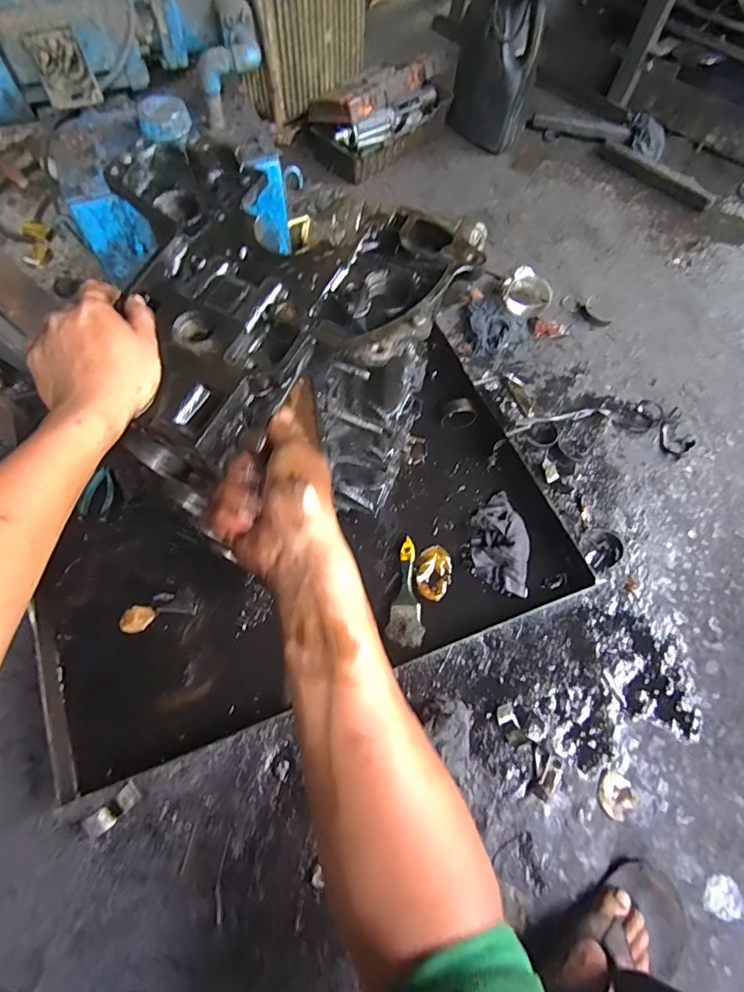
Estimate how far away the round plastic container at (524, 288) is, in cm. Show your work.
Opposite edges: (507, 276), (543, 312)
Physical span ≈ 11.1 cm
Apparent span = sqrt((543 - 507)^2 + (312 - 276)^2) = 51 px
Focal length ≈ 490 px
Distance = focal length * physical span / apparent span = 490 * 11.1 / 51 = 106.6 cm
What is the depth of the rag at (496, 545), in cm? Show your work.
Opposite edges: (504, 492), (501, 594)
Physical span ≈ 17.1 cm
Apparent span = sqrt((504 - 501)^2 + (594 - 492)^2) = 102 px
Distance = focal length * physical span / apparent span = 490 * 17.1 / 102 = 82.1 cm
